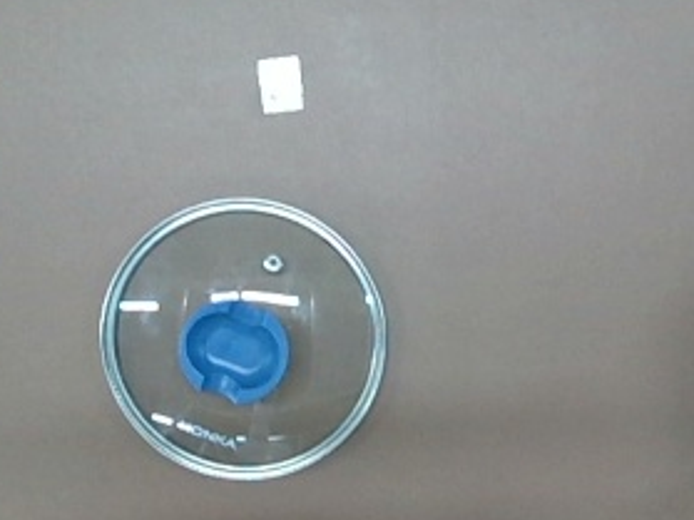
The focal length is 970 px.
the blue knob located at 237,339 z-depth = 536 mm.
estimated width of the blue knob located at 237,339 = 62 mm.
